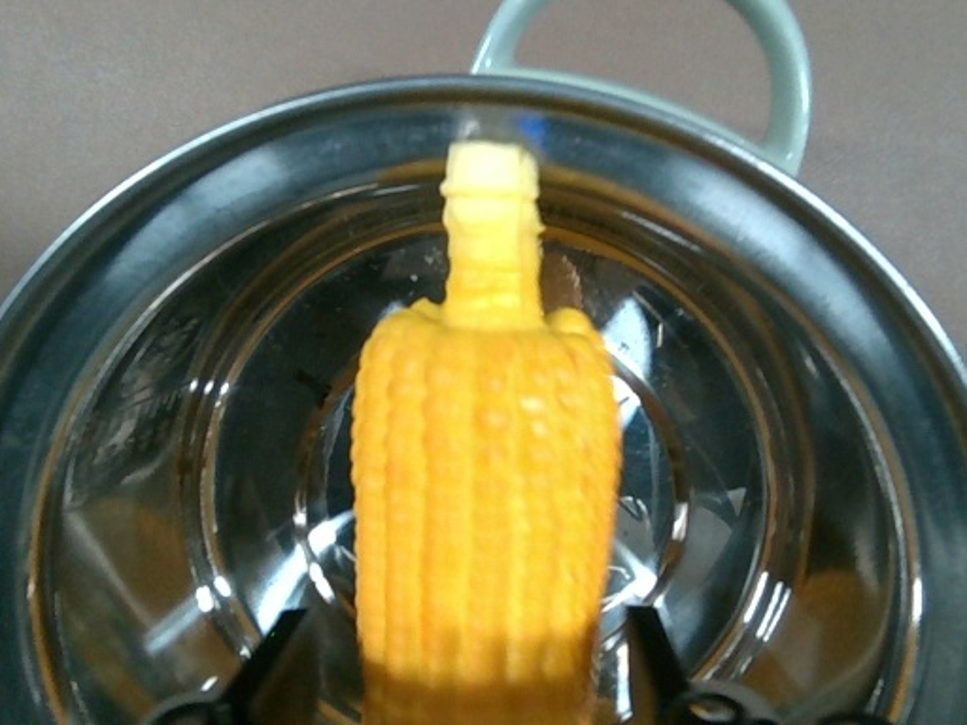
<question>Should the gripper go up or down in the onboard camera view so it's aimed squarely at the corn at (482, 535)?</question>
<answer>Up.</answer>
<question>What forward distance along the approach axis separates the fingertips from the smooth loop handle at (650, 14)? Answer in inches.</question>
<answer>4.5 inches.</answer>
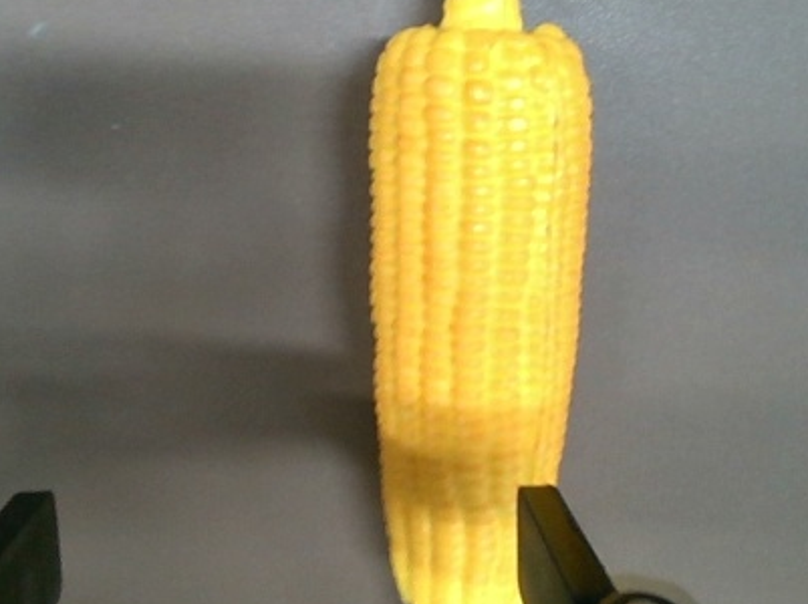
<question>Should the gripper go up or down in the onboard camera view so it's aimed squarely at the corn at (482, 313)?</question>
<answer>Up.</answer>
